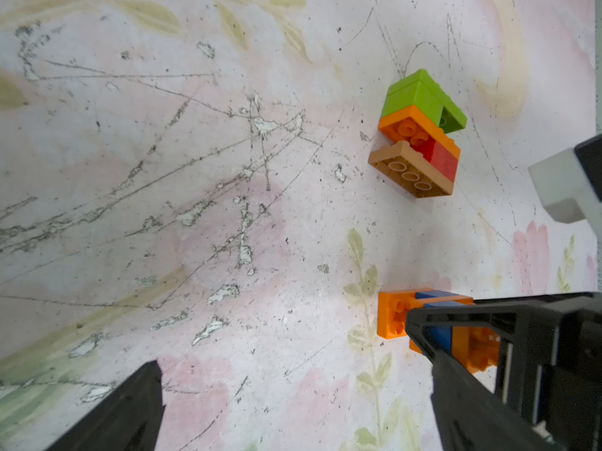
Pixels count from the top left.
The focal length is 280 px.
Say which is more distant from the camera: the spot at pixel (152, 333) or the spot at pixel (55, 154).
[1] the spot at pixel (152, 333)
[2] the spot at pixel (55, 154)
1
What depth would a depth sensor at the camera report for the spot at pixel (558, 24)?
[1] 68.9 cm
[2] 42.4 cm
2
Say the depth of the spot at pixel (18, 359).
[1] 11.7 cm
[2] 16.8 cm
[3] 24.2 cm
1
